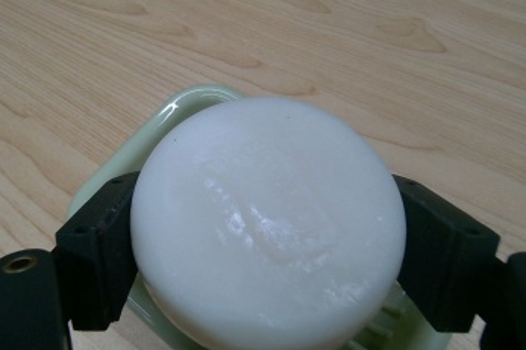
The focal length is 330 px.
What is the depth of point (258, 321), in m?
0.064
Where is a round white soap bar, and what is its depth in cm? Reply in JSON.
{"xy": [269, 225], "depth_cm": 7.0}
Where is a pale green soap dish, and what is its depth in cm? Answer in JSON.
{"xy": [407, 334], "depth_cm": 9.8}
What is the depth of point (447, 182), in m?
0.145
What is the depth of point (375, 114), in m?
0.162
